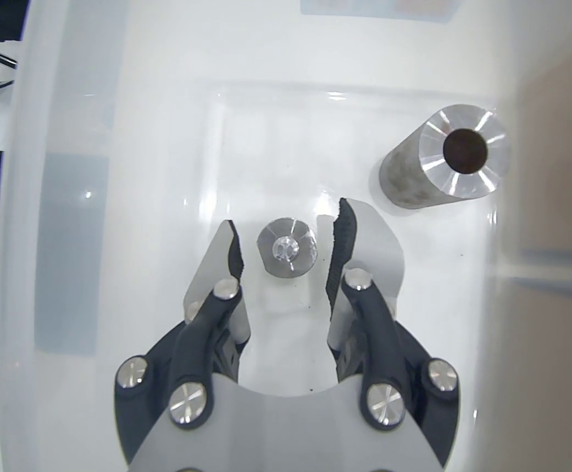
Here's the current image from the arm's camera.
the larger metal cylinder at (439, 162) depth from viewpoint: 0.096m
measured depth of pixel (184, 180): 0.154m
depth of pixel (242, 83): 0.151m
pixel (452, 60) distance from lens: 0.142m
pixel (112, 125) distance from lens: 0.154m
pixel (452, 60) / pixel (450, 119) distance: 0.083m
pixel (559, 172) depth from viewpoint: 0.113m
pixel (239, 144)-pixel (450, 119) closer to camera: pixel (450, 119)
